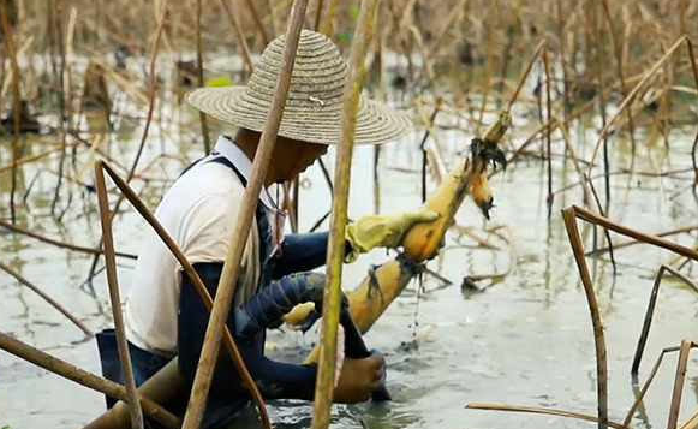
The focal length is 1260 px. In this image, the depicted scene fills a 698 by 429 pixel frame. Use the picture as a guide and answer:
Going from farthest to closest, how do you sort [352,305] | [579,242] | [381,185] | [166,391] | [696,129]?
[696,129] > [381,185] > [352,305] > [166,391] > [579,242]

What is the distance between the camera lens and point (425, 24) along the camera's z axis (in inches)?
452

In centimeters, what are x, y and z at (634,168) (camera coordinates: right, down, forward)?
(149, -24, 650)

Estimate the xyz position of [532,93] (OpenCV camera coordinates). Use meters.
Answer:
(1.32, -0.87, 8.97)

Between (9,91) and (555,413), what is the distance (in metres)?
5.67

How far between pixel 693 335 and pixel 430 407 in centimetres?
103

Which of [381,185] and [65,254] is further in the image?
[381,185]

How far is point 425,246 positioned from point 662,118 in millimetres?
3167

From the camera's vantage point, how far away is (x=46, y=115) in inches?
315

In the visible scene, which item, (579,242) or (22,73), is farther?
(22,73)

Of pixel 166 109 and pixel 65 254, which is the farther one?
pixel 166 109

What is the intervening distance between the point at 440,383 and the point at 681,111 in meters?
5.27

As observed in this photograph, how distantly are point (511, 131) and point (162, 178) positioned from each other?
7.72 feet

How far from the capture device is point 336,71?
3117 millimetres

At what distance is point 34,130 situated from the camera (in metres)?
7.30

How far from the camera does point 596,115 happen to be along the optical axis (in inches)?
325

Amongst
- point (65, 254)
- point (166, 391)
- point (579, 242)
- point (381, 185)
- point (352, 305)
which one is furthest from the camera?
point (381, 185)

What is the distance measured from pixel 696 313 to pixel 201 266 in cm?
194

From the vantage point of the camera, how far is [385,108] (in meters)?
3.37

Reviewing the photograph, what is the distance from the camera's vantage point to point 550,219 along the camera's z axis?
5491mm

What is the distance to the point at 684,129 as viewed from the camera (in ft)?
25.0

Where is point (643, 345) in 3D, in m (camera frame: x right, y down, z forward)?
(0.80, 0.36, 3.39)

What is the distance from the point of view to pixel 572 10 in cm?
827
